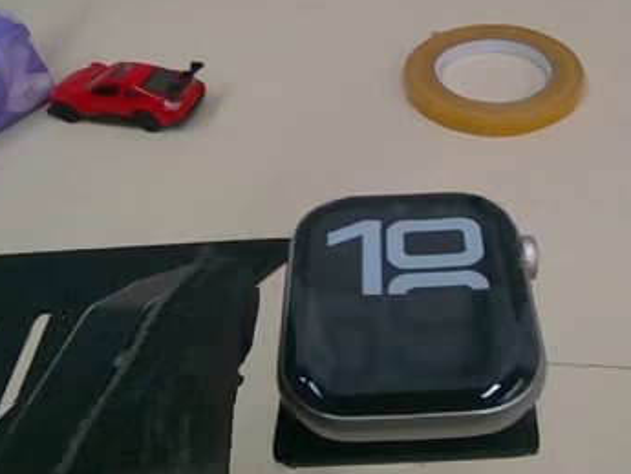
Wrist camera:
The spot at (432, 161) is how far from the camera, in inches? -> About 15.8 in.
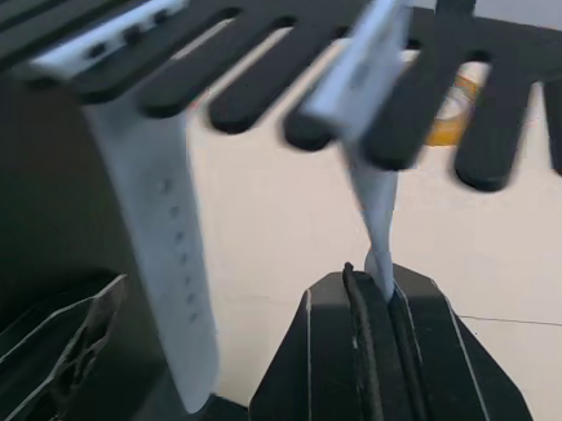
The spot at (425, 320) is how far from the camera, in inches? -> About 2.7 in.
